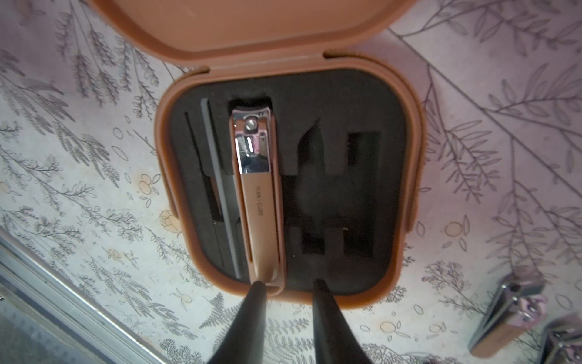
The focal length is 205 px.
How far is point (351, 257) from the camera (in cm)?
10.0
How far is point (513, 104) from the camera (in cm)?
7.7
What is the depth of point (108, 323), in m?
0.195
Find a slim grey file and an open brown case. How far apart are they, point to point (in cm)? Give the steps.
Slim grey file: pixel (222, 188), depth: about 10.0 cm
Open brown case: pixel (413, 188), depth: about 7.9 cm
Difference across the image: about 8.0 cm
Depth difference = 10.0 - 7.9 = 2.1 cm
Straight-line distance = sqrt(difference across the image^2 + depth difference^2) = sqrt(8.0^2 + 2.1^2) = 8.3 cm
